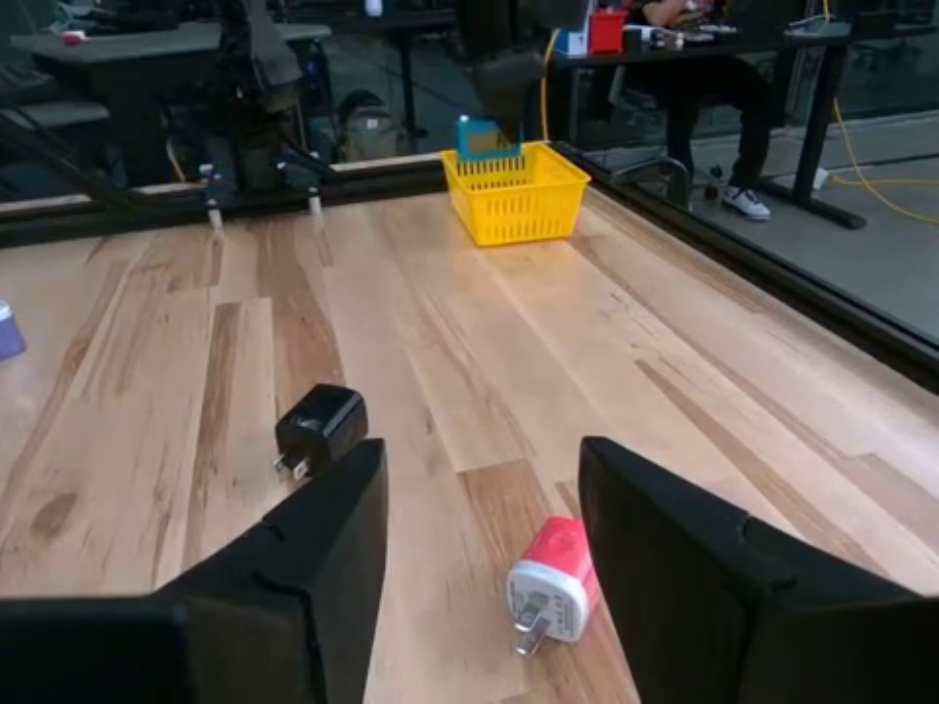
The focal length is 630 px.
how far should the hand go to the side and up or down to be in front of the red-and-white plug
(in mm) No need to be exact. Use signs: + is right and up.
31, -99
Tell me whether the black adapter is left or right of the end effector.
left
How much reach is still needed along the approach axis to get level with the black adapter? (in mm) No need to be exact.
181
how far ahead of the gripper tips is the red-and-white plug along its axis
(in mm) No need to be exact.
82
